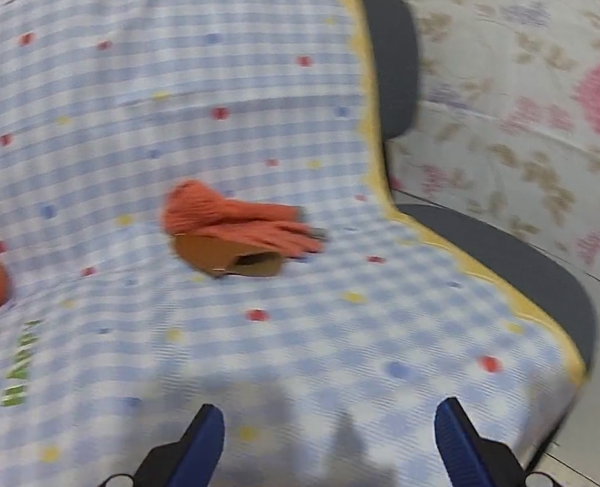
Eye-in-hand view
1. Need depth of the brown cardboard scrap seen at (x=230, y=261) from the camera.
13.1 inches
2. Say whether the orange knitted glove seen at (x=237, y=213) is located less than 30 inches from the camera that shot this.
yes
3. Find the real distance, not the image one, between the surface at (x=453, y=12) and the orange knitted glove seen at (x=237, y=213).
19.5 inches
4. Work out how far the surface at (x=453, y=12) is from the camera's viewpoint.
20.3 inches
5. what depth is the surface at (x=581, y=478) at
20.4 inches
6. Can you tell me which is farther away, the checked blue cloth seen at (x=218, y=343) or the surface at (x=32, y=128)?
the surface at (x=32, y=128)
